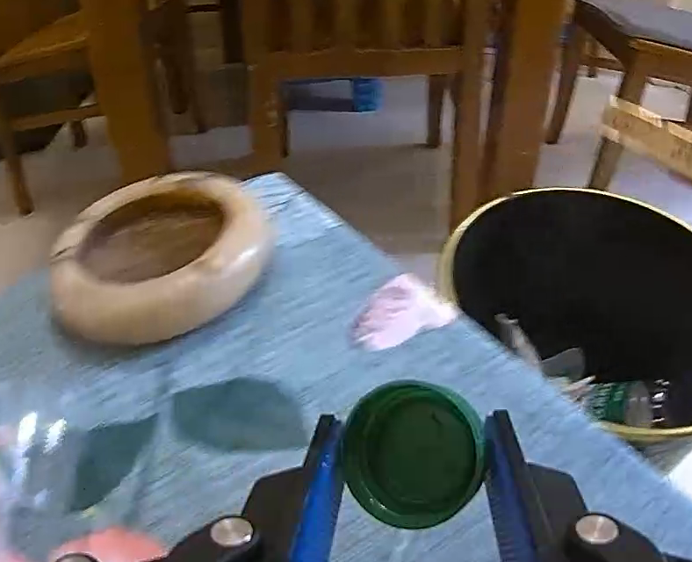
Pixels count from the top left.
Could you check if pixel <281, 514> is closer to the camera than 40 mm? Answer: Nope
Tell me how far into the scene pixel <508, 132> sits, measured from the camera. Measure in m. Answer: About 0.975 m
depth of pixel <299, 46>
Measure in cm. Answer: About 79.9 cm
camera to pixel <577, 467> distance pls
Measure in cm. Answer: About 21.1 cm
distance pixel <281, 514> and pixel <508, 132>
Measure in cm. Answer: About 99.7 cm
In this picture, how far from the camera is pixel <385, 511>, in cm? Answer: About 11.7 cm
